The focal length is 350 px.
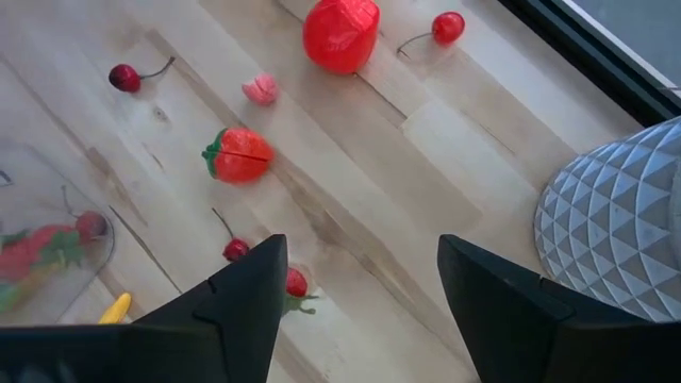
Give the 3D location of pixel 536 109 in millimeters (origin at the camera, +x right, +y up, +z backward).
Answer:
(162, 66, -280)

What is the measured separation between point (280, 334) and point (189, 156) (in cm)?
16.4

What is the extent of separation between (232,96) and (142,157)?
94mm

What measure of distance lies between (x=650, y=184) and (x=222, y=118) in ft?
0.937

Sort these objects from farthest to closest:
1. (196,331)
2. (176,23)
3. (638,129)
(176,23)
(638,129)
(196,331)

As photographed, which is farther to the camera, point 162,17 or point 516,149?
point 162,17

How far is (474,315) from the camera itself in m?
0.086

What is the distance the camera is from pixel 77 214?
294mm

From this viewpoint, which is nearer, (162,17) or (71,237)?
(71,237)

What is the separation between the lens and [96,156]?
0.299 m

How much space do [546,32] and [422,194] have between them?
168 mm

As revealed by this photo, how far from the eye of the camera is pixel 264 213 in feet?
0.930

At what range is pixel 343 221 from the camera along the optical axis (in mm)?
278

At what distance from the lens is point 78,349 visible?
0.034 meters

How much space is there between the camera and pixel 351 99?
0.954ft

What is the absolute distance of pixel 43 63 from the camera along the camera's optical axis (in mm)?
315

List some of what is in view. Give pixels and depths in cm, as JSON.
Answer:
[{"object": "red strawberry", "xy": [239, 155], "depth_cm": 25.1}, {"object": "white patterned pot", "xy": [623, 228], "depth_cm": 17.1}, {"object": "cherry", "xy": [123, 77], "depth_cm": 28.7}]

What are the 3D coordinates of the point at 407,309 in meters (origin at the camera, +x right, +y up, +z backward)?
(0.053, -0.092, -0.267)
